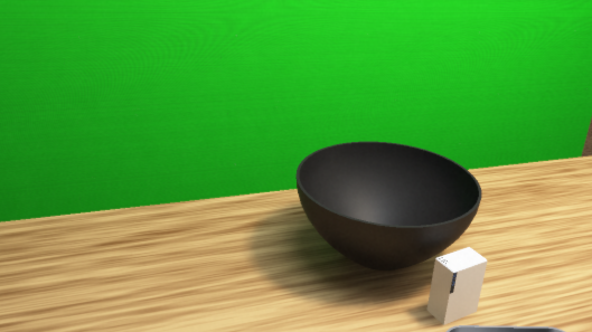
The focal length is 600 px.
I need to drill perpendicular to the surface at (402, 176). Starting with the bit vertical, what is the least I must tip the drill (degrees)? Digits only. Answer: 63
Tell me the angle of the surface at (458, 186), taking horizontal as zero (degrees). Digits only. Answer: 73
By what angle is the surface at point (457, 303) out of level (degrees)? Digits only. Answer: 90
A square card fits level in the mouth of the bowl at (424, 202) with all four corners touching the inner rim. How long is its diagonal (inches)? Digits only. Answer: 7
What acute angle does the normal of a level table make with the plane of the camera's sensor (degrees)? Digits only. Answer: 26
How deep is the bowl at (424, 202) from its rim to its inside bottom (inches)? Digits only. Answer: 3
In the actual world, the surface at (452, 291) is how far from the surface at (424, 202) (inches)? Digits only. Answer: 6
